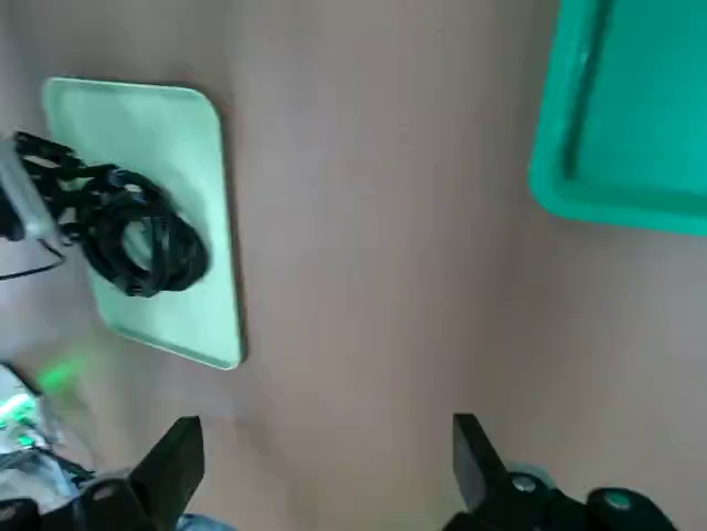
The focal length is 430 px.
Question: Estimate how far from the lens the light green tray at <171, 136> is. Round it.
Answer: 20 in.

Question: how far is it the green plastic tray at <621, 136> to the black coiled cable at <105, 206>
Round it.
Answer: 22 in.

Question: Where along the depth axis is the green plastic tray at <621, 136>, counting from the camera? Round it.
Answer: 13 in.

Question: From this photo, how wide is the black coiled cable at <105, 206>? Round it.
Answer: 7 in.

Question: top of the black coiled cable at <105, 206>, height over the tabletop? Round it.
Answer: 2 in.

